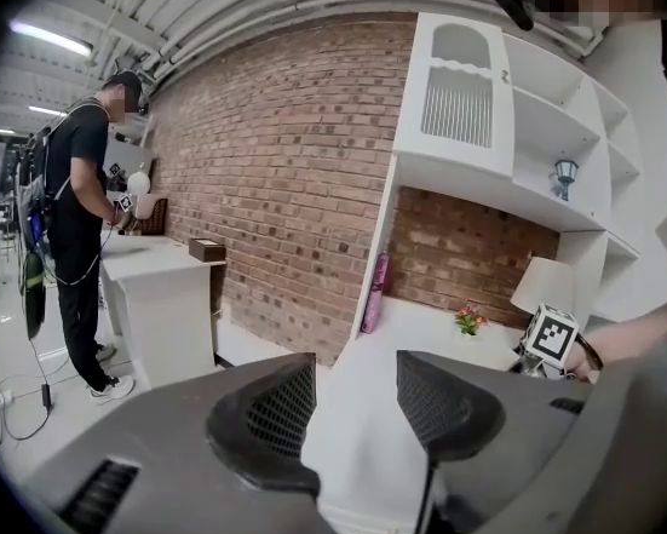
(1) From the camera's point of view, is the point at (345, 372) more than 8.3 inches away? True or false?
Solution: True
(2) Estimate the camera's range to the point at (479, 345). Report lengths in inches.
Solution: Its depth is about 19.4 inches.
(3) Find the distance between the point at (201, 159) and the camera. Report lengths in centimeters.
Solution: The camera is 105.0 centimeters from the point at (201, 159).
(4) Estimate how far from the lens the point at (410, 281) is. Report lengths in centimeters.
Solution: Estimated at 70.5 centimeters.
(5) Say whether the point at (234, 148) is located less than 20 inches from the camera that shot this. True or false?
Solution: False
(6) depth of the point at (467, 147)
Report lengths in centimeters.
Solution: Its depth is about 31.0 centimeters.
